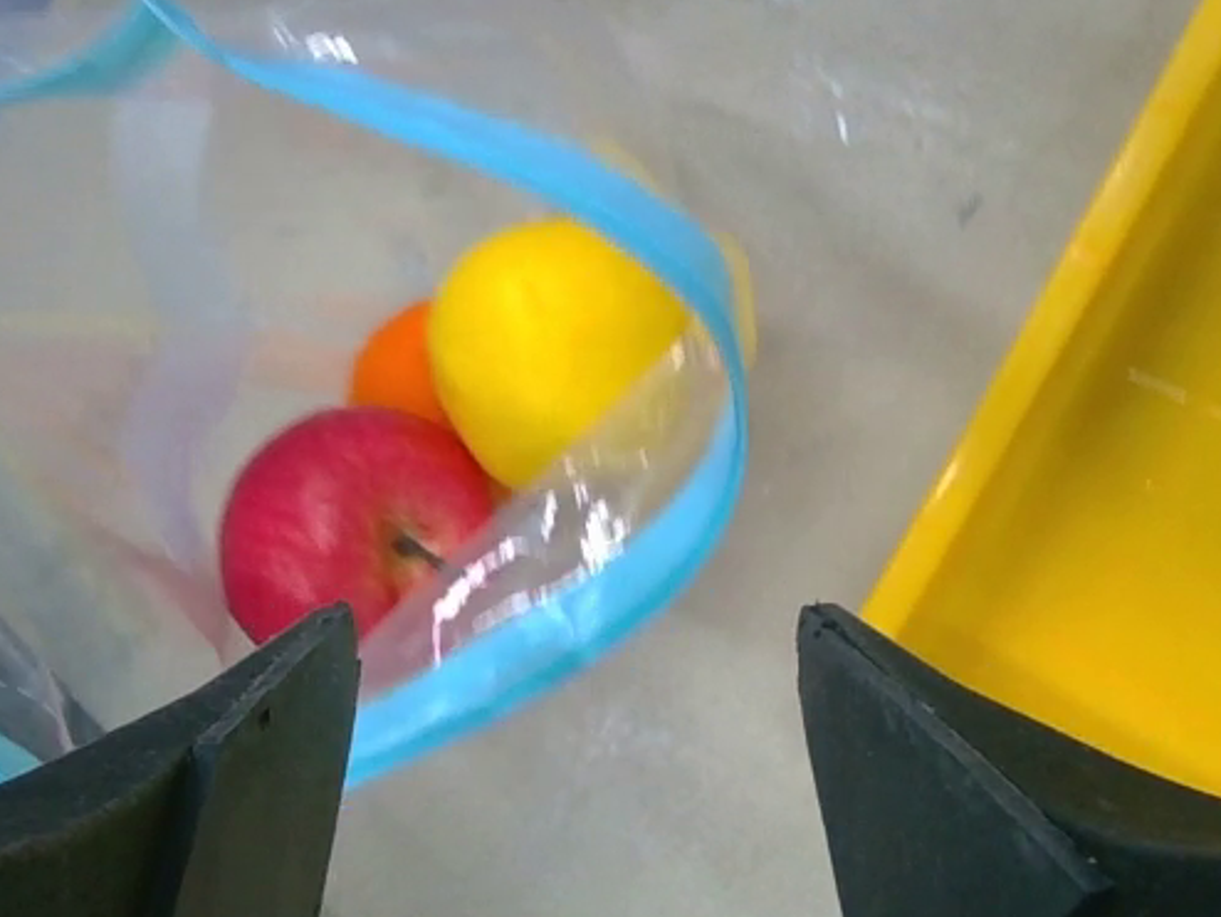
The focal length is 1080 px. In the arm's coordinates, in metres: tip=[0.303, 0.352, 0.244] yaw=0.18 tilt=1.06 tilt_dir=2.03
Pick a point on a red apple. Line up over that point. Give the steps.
Red apple: pixel (352, 515)
Where the gripper would land: (883, 637)
Error right in the image ≈ -0.107 m
Error up in the image ≈ 0.031 m
Image right, in the arm's axes = (cos(yaw), sin(yaw)) = (cos(0.18), sin(0.18)) = (0.984, 0.179)
Image up, in the arm's axes = (-sin(yaw), cos(yaw)) = (-0.179, 0.984)
Move = error right · image right + error up · image up = -0.107 · (0.984, 0.179) + 0.031 · (-0.179, 0.984) = (-0.111, 0.011) m
Target = tip + move = (0.303, 0.352) + (-0.111, 0.011) = (0.192, 0.363) m
Length of the move = √((-0.111)² + 0.011²) = 0.112 m
Already lined up (within 0.02 m)? 0.112 ≥ 0.02, so no
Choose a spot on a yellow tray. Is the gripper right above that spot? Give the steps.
Yellow tray: pixel (1207, 579)
Where the gripper would land: (883, 637)
Error right in the image ≈ 0.093 m
Error up in the image ≈ 0.017 m
Image right, in the arm's axes = (cos(yaw), sin(yaw)) = (cos(0.18), sin(0.18)) = (0.984, 0.179)
Image up, in the arm's axes = (-sin(yaw), cos(yaw)) = (-0.179, 0.984)
Move = error right · image right + error up · image up = 0.093 · (0.984, 0.179) + 0.017 · (-0.179, 0.984) = (0.088, 0.033) m
Target = tip + move = (0.303, 0.352) + (0.088, 0.033) = (0.391, 0.385) m
Length of the move = √(0.088² + 0.033²) = 0.094 m
Lined up (within 0.02 m)? 0.094 ≥ 0.02, so no
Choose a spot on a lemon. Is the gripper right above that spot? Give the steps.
Lemon: pixel (549, 344)
Where the gripper would land: (883, 637)
Error right in the image ≈ -0.056 m
Error up in the image ≈ 0.073 m
Image right, in the arm's axes = (cos(yaw), sin(yaw)) = (cos(0.18), sin(0.18)) = (0.984, 0.179)
Image up, in the arm's axes = (-sin(yaw), cos(yaw)) = (-0.179, 0.984)
Move = error right · image right + error up · image up = -0.056 · (0.984, 0.179) + 0.073 · (-0.179, 0.984) = (-0.068, 0.062) m
Target = tip + move = (0.303, 0.352) + (-0.068, 0.062) = (0.235, 0.414) m
Length of the move = √((-0.068)² + 0.062²) = 0.092 m
Lined up (within 0.02 m)? 0.092 ≥ 0.02, so no
